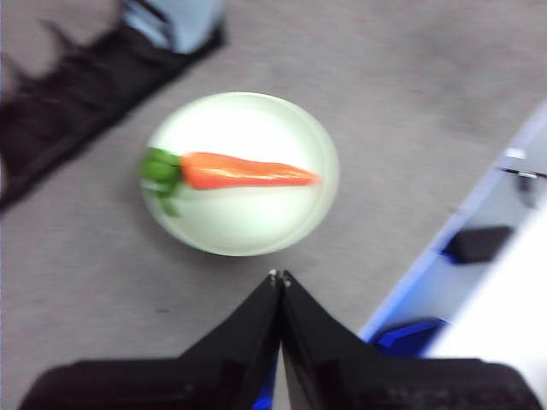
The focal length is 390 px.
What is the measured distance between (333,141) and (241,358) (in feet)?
1.302

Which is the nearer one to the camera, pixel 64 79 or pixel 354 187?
pixel 354 187

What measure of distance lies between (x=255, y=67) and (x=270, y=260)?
0.260 meters

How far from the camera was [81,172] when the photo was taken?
0.446 meters

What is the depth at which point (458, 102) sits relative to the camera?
1.539 feet

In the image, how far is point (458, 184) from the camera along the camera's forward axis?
42.4cm

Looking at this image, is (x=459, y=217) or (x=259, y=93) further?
(x=259, y=93)

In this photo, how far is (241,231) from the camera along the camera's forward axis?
0.403 metres

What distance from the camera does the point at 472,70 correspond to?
48.9 cm

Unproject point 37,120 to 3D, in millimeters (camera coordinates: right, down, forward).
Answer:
(-284, -99, 456)

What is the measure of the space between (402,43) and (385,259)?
29.8 cm

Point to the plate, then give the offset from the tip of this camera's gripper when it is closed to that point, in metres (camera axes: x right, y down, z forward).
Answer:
(257, 222), offset (-0.024, -0.012, 0.283)

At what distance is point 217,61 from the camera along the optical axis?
1.669ft

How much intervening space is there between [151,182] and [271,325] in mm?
330

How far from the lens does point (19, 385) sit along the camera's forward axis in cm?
35.4

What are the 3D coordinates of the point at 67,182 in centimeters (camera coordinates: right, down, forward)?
(-24.0, -2.6, 44.1)

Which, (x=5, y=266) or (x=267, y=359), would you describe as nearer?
(x=267, y=359)

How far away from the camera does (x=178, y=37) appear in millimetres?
469
